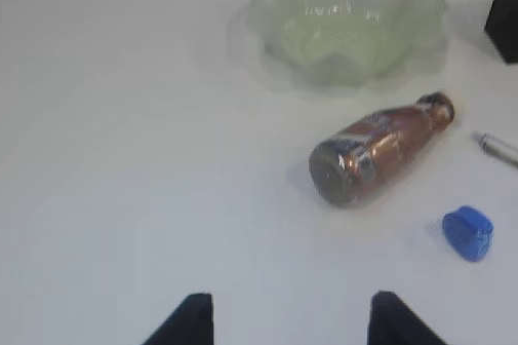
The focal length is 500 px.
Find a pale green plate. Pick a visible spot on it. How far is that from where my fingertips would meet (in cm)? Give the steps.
Where the fingertips would meet: at (291, 329), depth ≈ 12.0 cm
Pale green plate: at (344, 23), depth ≈ 62.2 cm
Forward = object depth − fingertip depth = 62.2 − 12.0 = 50.2 cm
Right of the fingertips ≈ 7.4 cm
Down from the fingertips ≈ -24.4 cm
Straight-line distance = √(forward² + right² + down²) = √(50.2² + 7.4² + (-24.4)²) = 56.3 cm
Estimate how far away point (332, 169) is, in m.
0.415
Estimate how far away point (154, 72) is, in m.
0.572
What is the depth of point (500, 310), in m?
0.382
